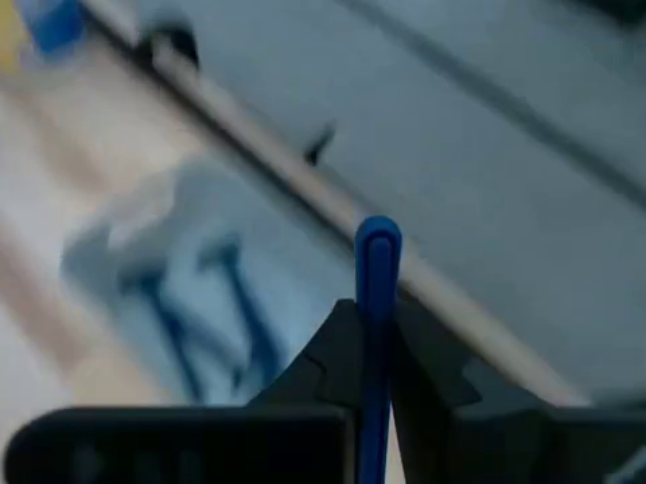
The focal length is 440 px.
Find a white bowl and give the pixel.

I'd need a view that shows the white bowl, and this one doesn't.

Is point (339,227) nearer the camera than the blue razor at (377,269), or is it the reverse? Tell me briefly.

That would be the blue razor at (377,269).

